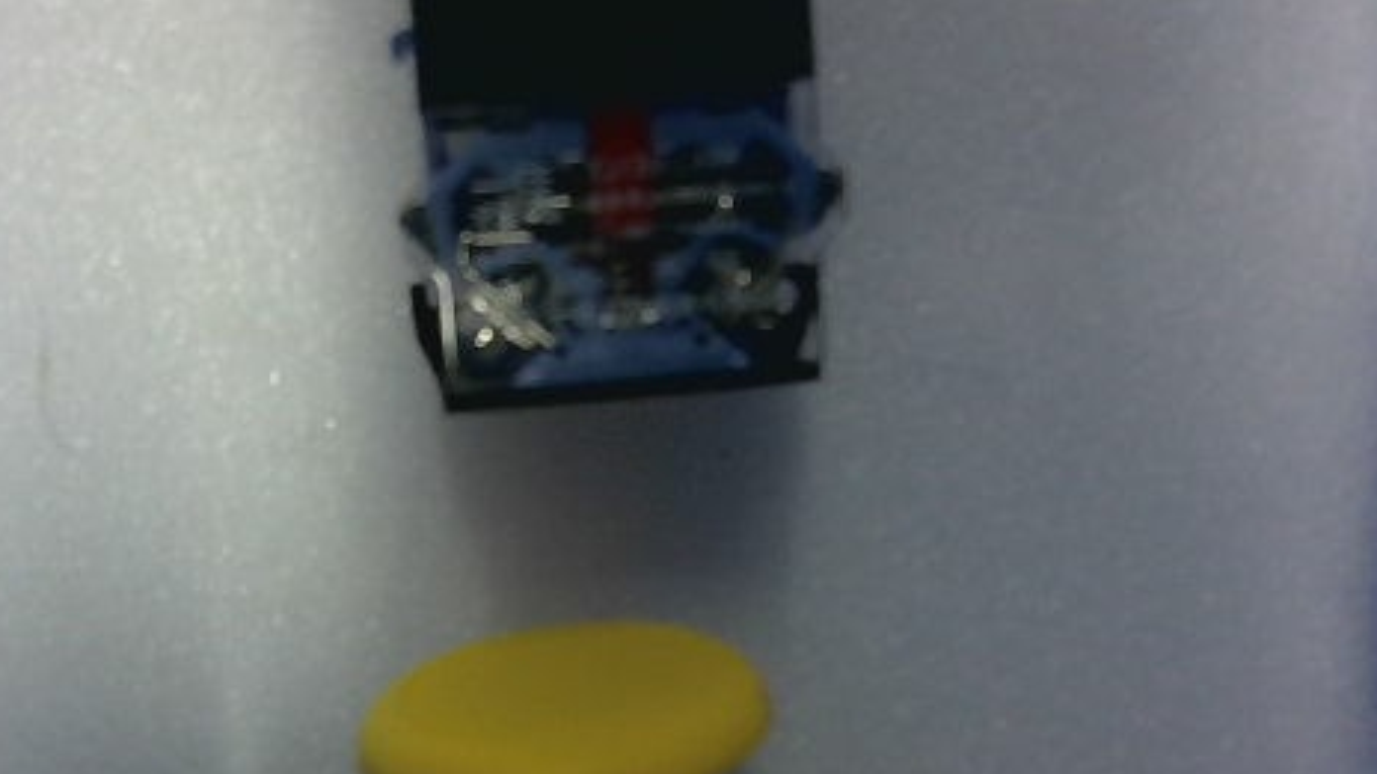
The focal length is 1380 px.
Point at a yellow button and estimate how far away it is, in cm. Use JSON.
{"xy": [559, 725], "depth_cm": 12.7}
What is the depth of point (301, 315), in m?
0.14
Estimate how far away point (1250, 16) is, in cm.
14.1
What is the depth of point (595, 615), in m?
0.15
